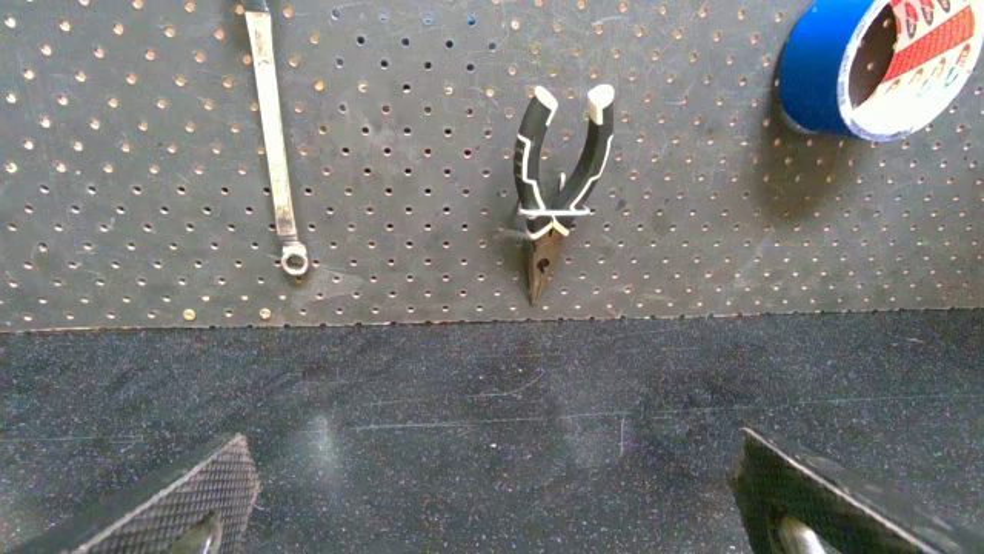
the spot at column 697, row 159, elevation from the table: 13 cm
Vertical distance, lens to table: 23 cm
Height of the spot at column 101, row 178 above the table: 11 cm
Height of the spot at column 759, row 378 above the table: 0 cm
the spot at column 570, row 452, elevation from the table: 0 cm
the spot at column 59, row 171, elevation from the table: 11 cm
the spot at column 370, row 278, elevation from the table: 4 cm
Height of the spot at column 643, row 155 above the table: 13 cm
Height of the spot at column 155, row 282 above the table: 4 cm
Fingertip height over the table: 15 cm
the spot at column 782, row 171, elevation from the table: 12 cm
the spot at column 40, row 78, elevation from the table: 16 cm
